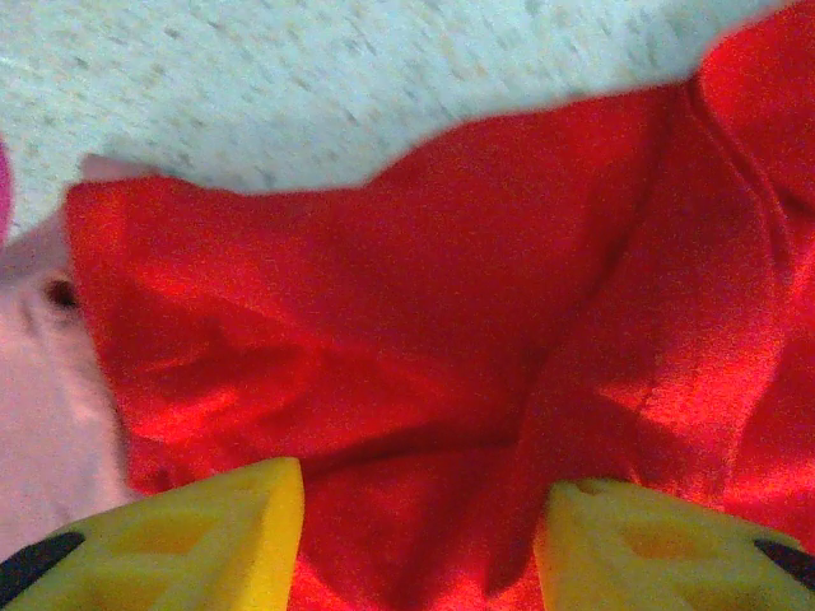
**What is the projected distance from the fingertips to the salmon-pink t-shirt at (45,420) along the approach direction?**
About 0.065 m.

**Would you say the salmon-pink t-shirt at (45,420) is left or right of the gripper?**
I'm going with left.

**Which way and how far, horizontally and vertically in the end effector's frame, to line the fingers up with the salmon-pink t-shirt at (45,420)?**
Move the gripper 0.129 m to the left and 0.041 m down.

